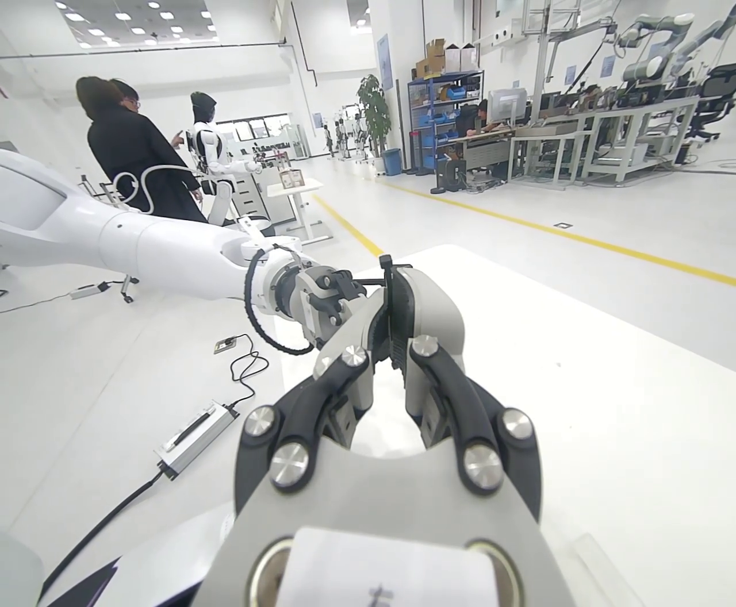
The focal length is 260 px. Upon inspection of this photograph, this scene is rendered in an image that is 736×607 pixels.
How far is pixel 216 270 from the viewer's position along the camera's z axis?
1.007 feet

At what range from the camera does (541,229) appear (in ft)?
8.038

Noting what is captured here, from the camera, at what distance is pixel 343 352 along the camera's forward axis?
0.281ft

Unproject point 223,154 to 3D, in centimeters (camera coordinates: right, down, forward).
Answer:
(-158.9, -123.4, 245.0)

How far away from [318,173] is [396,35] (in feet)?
9.170

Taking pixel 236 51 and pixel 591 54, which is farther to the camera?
pixel 236 51

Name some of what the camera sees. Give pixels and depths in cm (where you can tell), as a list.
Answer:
- grey power brick (195,430): 105.8 cm
- black zip tie (391,328)

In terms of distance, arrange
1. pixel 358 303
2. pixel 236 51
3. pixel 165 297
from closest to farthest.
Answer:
pixel 358 303 < pixel 165 297 < pixel 236 51

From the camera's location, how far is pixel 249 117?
5466 mm

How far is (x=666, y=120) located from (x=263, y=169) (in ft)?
16.608

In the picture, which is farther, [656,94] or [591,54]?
[591,54]

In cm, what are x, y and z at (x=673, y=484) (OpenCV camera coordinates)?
(29.7, 21.1, 26.7)

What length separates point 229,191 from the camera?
8.619 feet

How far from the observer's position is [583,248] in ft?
6.737

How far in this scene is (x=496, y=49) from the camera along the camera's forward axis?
447.2cm

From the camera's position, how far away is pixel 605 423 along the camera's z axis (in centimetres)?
32.7

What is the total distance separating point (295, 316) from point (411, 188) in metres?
4.381

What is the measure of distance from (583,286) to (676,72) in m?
3.050
